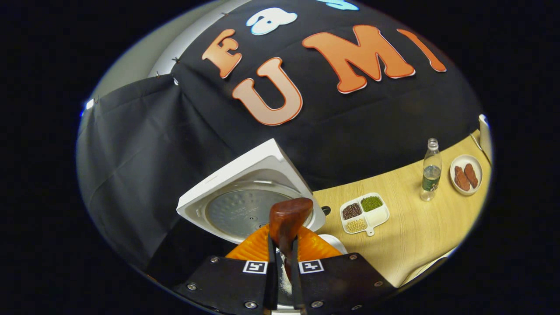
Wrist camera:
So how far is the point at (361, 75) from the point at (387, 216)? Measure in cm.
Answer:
~55.5 cm.
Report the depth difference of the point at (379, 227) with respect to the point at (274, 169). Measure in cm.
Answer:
~15.0 cm.
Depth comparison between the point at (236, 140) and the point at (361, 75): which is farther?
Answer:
The point at (236, 140).
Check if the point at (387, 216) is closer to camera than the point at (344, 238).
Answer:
Yes.
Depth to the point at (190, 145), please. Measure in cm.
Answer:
~77.2 cm.
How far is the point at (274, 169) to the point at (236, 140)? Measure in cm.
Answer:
~77.5 cm.
